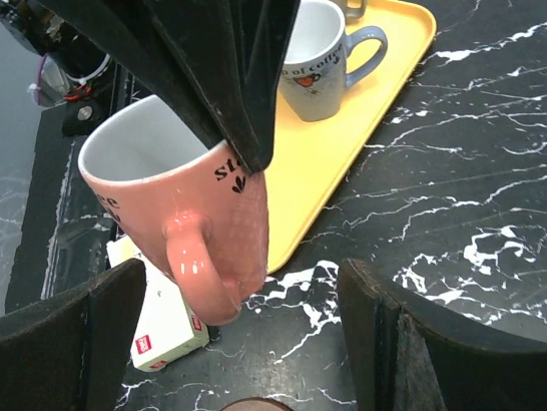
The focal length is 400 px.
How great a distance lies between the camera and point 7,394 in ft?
0.204

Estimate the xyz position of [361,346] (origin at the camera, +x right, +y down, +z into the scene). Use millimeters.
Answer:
(26, 42, 116)

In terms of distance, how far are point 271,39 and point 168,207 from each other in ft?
0.207

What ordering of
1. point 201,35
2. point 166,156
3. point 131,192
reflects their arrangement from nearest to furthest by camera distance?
1. point 201,35
2. point 131,192
3. point 166,156

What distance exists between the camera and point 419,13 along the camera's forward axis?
0.386 m

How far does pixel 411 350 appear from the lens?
0.081m

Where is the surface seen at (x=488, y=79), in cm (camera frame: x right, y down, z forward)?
(18.7, -10.9, 35.0)

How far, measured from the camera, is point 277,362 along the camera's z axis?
0.299 m

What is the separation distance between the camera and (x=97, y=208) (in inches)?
16.30

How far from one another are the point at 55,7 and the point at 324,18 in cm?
27.2

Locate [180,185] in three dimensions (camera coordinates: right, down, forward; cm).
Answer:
(-3.0, -0.6, 12.9)

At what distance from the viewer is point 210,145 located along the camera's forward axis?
0.435 feet

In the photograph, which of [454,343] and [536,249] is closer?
[454,343]

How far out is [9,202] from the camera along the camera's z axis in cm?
45.3

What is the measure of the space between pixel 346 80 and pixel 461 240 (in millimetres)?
164

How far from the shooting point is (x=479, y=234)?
29.8cm

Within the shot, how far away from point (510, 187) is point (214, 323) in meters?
0.272

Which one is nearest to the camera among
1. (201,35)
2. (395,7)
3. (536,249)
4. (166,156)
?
(201,35)

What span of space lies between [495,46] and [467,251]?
196mm

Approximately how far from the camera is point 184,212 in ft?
0.441

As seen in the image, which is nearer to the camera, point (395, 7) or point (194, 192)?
point (194, 192)

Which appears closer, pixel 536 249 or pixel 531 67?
pixel 536 249

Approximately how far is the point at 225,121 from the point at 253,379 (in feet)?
0.786
